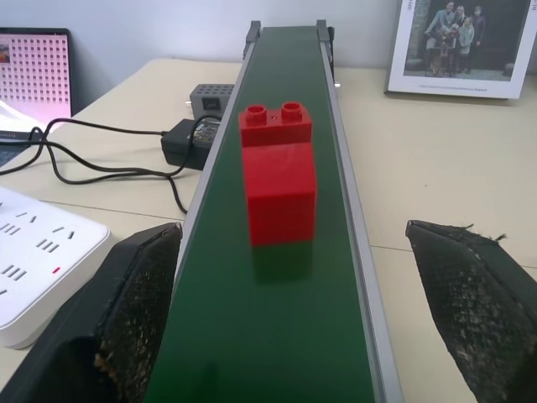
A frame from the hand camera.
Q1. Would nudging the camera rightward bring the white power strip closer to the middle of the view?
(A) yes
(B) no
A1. B

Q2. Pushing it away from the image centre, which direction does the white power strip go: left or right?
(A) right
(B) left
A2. B

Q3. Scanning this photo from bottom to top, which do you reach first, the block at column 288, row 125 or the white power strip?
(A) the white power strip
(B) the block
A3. A

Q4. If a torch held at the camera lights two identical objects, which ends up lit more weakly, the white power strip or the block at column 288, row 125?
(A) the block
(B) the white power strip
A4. B

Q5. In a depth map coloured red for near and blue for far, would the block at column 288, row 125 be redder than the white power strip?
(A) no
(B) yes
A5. B

